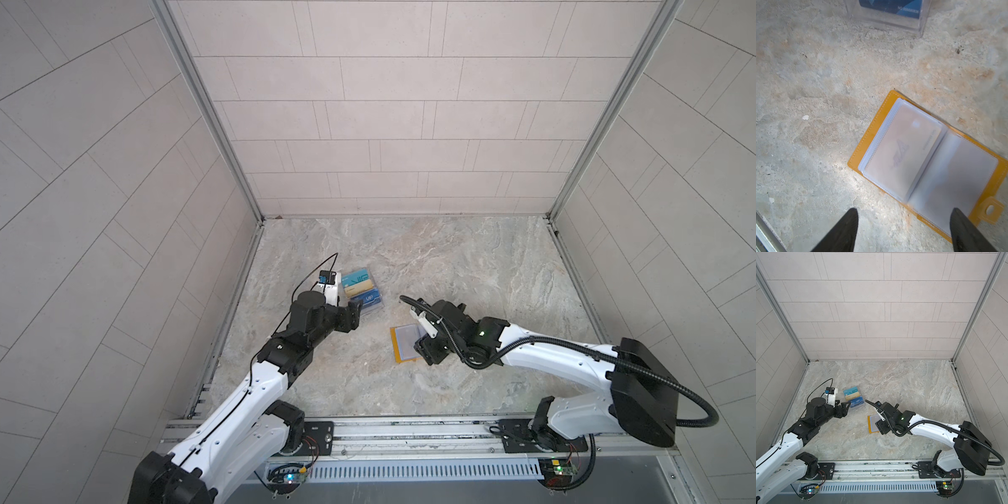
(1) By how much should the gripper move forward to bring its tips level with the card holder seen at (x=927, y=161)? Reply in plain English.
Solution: Still 7.2 centimeters.
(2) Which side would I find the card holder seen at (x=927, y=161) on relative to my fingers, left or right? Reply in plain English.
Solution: Pretty sure it's right.
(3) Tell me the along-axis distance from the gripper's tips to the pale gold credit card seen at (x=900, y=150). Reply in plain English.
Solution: 7.9 centimeters along the approach axis.
